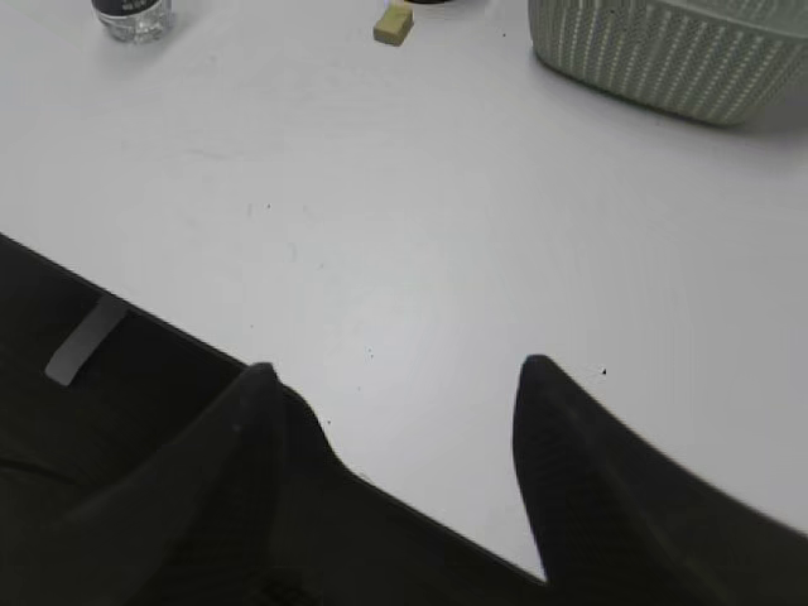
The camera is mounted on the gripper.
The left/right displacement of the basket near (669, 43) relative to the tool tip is 0.177 m to the right.
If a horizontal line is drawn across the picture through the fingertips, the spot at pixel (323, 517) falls below it.
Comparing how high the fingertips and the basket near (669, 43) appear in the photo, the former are lower.
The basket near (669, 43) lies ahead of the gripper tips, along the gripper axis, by 0.319 m.
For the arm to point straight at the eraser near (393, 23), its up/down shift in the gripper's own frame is 0.055 m up.
